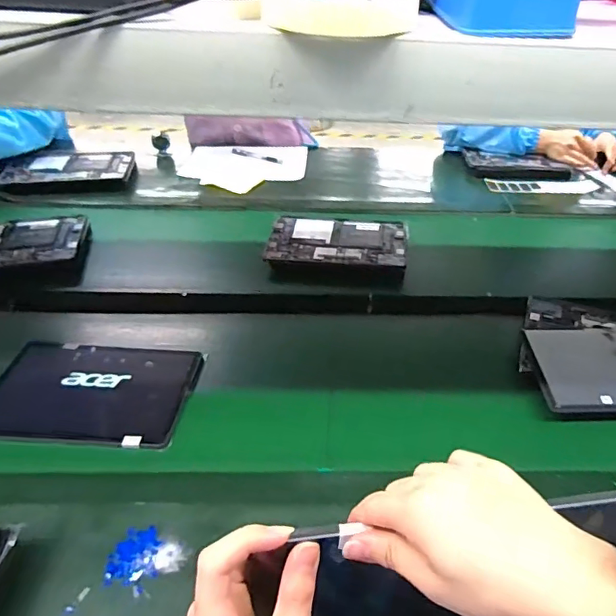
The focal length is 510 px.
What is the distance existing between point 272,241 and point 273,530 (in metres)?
0.713

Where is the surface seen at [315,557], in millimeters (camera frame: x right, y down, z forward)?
(6, 146, 290)

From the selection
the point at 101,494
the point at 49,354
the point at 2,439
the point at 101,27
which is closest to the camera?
the point at 101,27

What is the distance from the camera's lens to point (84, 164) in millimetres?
1250

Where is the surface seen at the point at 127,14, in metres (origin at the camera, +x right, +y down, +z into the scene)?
(-0.099, -0.166, 0.309)

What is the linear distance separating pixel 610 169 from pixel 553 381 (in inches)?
34.55

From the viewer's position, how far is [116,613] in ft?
1.618

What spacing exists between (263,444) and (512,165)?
3.244ft

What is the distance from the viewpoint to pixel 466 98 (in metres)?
0.317

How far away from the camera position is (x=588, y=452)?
1.961 feet

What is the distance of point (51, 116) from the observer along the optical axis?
1292mm

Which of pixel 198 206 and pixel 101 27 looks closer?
pixel 101 27

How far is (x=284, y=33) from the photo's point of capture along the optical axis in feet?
1.004

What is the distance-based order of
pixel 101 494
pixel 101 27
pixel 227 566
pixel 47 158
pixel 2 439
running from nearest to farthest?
pixel 227 566
pixel 101 27
pixel 101 494
pixel 2 439
pixel 47 158

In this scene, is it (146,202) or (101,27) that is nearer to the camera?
(101,27)

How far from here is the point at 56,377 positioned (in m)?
0.727

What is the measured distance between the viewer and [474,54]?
0.995ft

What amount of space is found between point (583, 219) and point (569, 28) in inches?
36.35

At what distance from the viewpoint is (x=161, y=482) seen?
1.946ft

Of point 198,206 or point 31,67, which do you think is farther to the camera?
point 198,206

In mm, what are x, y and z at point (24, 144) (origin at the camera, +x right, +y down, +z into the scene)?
(-627, -364, 1244)

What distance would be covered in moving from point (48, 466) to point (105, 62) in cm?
44.8

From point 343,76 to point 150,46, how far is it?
0.113m
